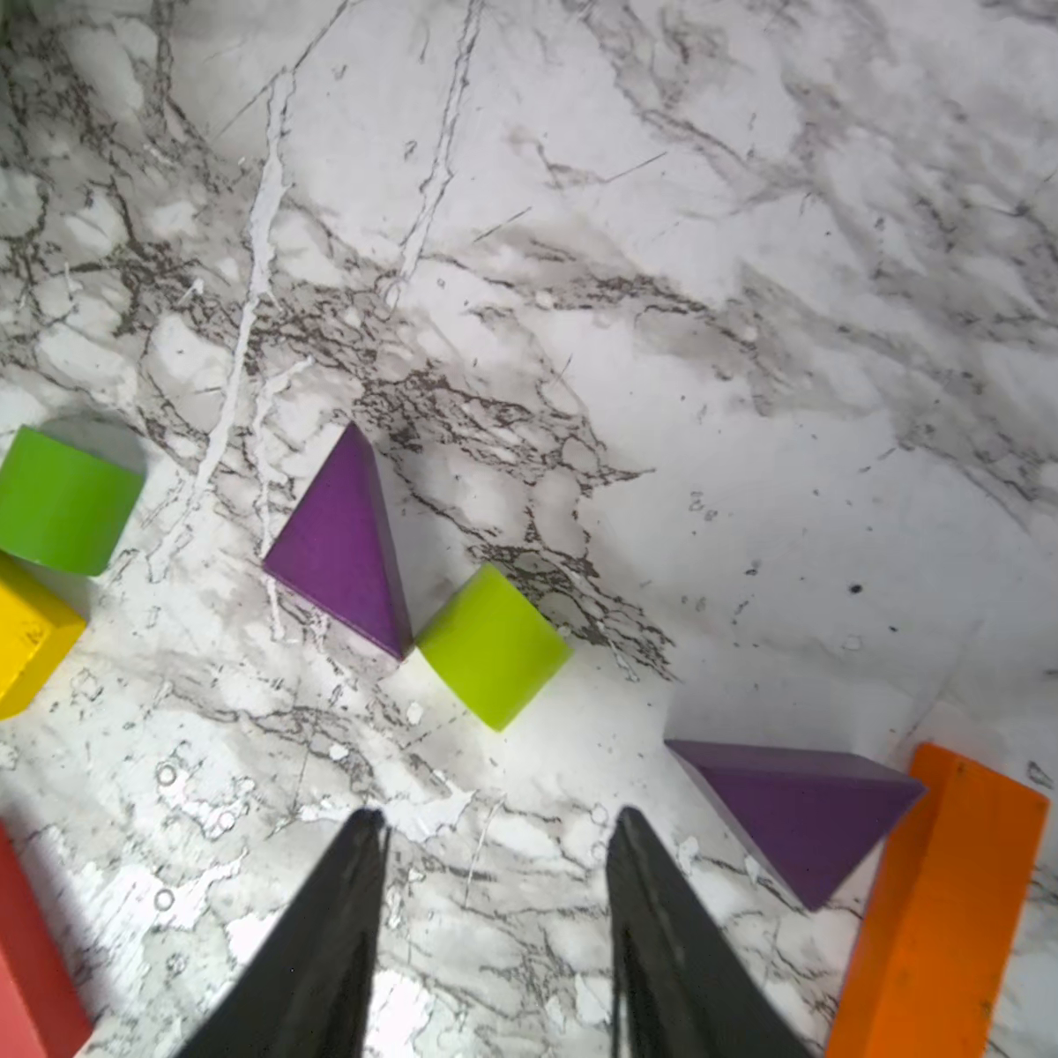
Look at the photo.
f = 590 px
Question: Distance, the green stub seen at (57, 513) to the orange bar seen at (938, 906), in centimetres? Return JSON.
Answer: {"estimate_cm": 25.4}

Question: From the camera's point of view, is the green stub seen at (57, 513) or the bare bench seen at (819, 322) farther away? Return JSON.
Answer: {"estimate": "bare bench"}

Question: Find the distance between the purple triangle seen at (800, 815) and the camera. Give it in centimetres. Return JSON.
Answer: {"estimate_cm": 14.3}

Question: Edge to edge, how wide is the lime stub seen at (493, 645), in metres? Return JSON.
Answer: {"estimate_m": 0.033}

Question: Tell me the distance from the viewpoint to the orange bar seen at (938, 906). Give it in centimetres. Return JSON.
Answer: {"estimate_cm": 15.6}

